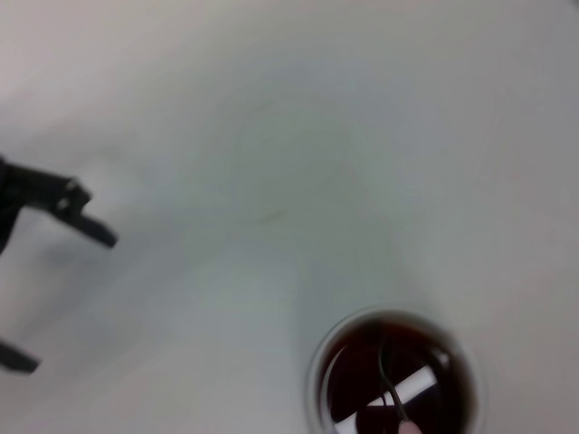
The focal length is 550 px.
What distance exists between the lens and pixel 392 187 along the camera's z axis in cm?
37.6

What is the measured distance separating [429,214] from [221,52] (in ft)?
0.673

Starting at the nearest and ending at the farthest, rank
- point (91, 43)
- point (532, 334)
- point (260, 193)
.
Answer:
point (532, 334) < point (260, 193) < point (91, 43)

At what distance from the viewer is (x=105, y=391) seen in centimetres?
35.2

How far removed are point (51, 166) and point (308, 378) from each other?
247 mm

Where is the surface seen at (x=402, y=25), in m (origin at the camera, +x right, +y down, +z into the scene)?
(0.081, -0.146, 0.419)

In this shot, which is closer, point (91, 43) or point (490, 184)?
point (490, 184)

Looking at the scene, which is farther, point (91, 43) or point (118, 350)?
point (91, 43)

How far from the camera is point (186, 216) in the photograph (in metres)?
0.387

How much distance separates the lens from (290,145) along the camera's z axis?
396mm

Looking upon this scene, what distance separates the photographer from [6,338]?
372 millimetres

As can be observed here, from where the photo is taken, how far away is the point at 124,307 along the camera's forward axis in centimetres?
36.9

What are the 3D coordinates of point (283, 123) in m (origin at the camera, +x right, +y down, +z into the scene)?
(-0.009, -0.070, 0.403)

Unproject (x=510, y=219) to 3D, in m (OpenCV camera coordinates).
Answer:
(0.140, 0.001, 0.359)

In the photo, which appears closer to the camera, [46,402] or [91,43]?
[46,402]

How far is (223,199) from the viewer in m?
0.388

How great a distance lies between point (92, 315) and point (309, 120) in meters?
0.203

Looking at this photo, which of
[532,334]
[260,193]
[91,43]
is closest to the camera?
[532,334]

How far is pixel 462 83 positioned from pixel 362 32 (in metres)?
0.087

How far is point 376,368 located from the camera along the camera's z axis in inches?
13.20

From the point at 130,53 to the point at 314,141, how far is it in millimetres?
170

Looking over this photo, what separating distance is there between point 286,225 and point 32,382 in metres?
0.194

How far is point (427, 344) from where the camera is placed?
1.109ft
